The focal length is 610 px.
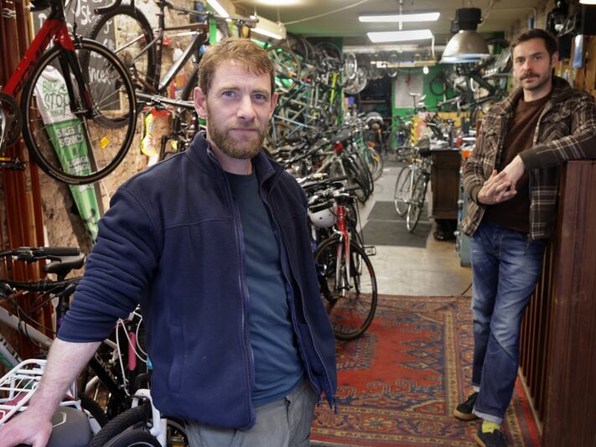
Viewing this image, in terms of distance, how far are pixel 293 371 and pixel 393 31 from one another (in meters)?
9.41

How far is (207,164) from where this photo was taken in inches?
56.8

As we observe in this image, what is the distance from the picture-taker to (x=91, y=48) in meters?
2.90

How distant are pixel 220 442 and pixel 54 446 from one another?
0.52 m

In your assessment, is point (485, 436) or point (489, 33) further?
point (489, 33)

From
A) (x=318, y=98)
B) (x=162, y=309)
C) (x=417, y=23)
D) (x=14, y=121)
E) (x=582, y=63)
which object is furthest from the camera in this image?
(x=318, y=98)

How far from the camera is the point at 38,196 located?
2.78 metres

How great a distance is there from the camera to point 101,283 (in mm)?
1253

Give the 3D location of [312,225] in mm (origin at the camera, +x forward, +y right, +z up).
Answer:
(4153, 97, -11)

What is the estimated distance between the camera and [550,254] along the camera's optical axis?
2.77 meters

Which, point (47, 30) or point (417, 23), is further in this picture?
point (417, 23)

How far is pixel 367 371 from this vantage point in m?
3.71

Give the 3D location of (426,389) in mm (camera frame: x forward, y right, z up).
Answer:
(3459, 724, -937)

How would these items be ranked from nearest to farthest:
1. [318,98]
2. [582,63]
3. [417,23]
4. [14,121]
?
[14,121] < [582,63] < [417,23] < [318,98]

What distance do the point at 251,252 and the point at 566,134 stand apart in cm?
164

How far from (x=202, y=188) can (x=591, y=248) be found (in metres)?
1.60

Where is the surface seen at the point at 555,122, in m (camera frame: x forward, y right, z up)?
(2.51, 1.05, 0.41)

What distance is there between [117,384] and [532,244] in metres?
1.86

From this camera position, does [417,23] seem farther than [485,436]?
Yes

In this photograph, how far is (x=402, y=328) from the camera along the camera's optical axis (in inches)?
174

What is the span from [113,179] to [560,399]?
2.75 meters

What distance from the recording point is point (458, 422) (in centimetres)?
307

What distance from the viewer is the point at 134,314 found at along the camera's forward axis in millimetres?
2577
